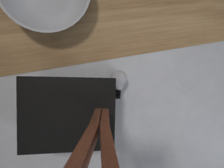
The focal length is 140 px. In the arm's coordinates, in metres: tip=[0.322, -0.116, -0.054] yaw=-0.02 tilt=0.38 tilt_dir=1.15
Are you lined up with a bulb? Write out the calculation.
Bulb: at (119, 81)
Going straight down, the gripper lands at: (100, 108)
Error right in the image ≈ 0.027 m
Error up in the image ≈ 0.027 m
Image right, in the arm's axes = (cos(yaw), sin(yaw)) = (cos(-0.02), sin(-0.02)) = (1.000, -0.020)
Image up, in the arm's axes = (-sin(yaw), cos(yaw)) = (0.020, 1.000)
Move = error right × image right + error up × image up = 0.027 × (1.000, -0.020) + 0.027 × (0.020, 1.000) = (0.028, 0.026) m
Goal = tip + move = (0.322, -0.116) + (0.028, 0.026) = (0.350, -0.090) m
Length of the move = √(0.028² + 0.026²) = 0.038 m
Lined up (within 0.02 m)? 0.038 ≥ 0.02, so no
